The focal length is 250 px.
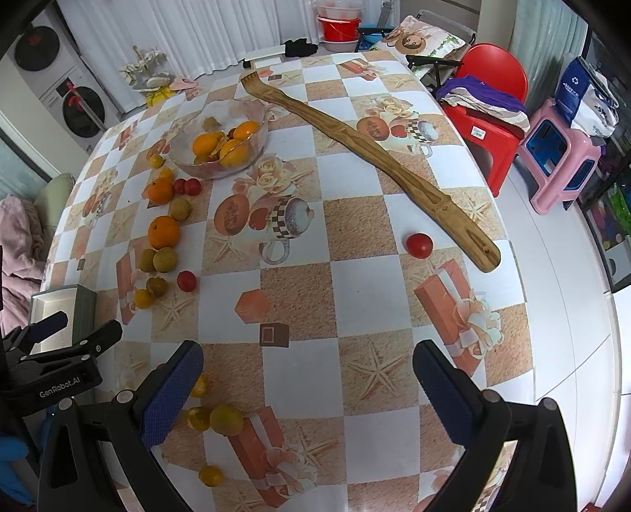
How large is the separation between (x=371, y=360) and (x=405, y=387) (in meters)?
0.037

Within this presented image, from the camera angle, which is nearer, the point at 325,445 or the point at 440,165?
the point at 325,445

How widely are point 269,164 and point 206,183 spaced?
8.2 cm

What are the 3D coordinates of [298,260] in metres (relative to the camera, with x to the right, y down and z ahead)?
(-0.015, 0.004, 0.226)

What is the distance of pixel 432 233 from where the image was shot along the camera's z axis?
0.723 feet

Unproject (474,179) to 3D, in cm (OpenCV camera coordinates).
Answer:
(18.2, -9.0, 23.5)

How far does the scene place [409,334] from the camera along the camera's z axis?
0.188 m

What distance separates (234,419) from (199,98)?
53.6 centimetres

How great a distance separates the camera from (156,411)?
0.057 meters

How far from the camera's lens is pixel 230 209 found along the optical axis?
25.9cm

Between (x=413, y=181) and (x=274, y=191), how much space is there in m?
0.145

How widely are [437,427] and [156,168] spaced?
0.474 meters

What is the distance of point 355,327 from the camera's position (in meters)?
0.196

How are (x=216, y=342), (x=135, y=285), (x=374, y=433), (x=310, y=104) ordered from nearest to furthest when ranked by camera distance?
(x=374, y=433), (x=216, y=342), (x=135, y=285), (x=310, y=104)

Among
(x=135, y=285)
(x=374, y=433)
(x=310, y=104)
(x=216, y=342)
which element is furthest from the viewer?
(x=310, y=104)

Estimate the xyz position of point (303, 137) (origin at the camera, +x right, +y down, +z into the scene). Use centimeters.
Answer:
(-1.4, -15.1, 29.3)

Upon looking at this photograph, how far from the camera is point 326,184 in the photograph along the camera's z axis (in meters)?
0.257

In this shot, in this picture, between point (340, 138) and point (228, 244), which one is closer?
point (228, 244)

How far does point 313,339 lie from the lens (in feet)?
0.644

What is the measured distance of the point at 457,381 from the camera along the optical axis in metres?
0.069

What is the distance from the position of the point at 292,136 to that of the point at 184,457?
388mm

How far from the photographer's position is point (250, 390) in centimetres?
18.3

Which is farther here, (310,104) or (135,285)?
(310,104)
